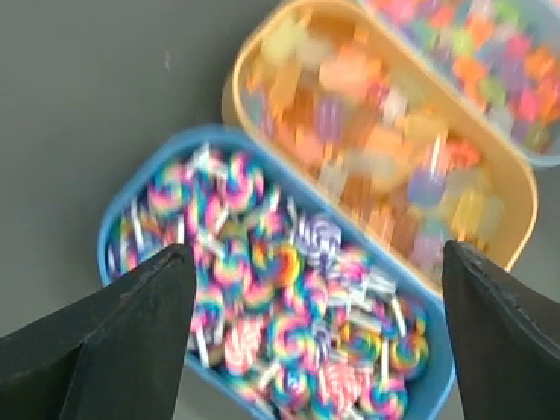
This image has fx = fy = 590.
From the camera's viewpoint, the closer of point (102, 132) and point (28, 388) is point (28, 388).
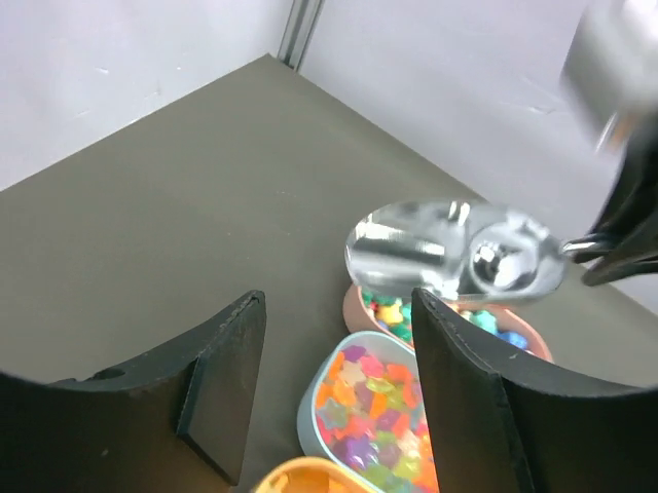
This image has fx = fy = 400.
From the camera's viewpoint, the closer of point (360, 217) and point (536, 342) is point (536, 342).
